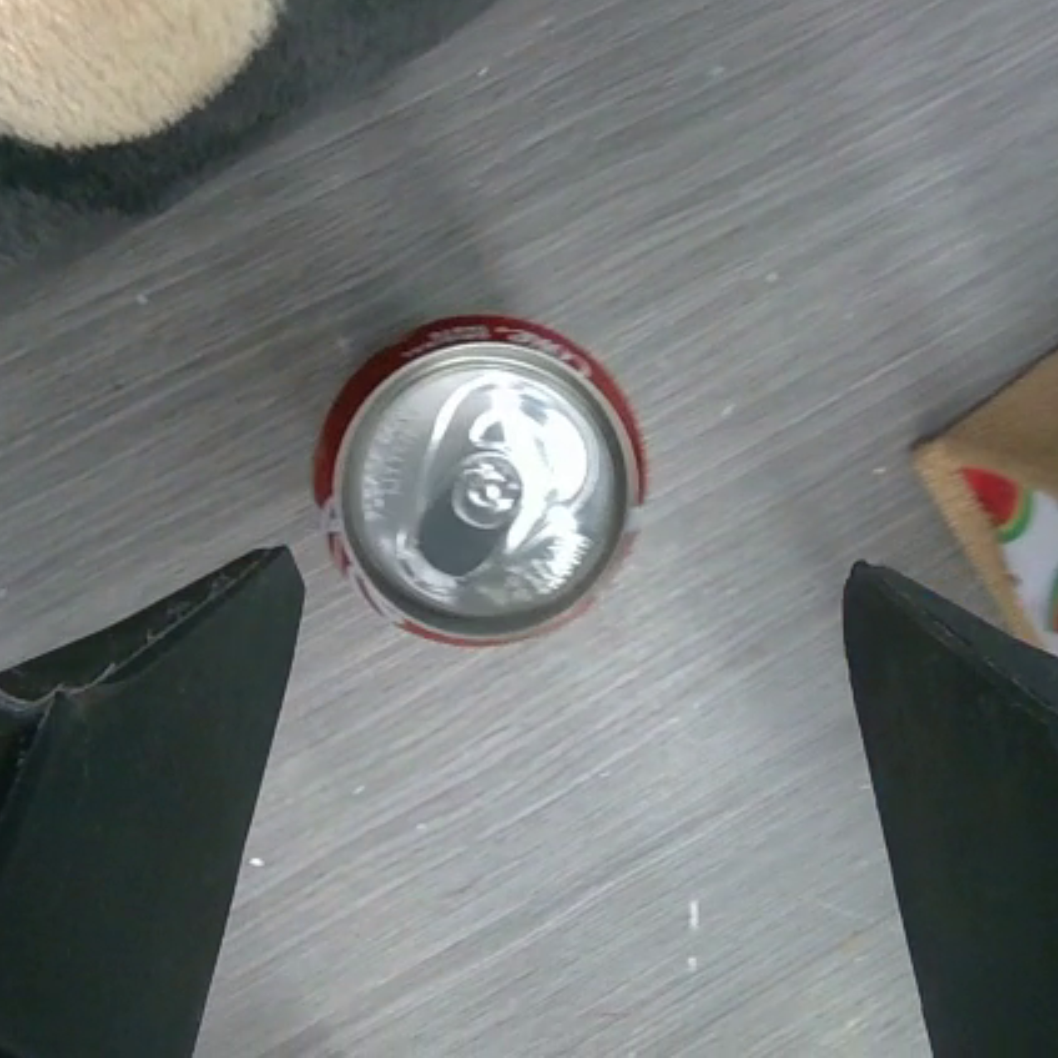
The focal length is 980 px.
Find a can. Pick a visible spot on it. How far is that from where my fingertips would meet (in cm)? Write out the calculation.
Where the fingertips would meet: pixel (569, 576), depth ≈ 14.9 cm
Can: pixel (480, 447), depth ≈ 17.4 cm
Forward = object depth − fingertip depth = 17.4 − 14.9 = 2.5 cm
Right of the fingertips ≈ -1.6 cm
Down from the fingertips ≈ -2.0 cm
Straight-line distance = √(forward² + right² + down²) = √(2.5² + (-1.6)² + (-2.0)²) = 3.6 cm
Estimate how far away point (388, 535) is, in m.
0.173
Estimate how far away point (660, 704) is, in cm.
30.6
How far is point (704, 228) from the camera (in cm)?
29.4
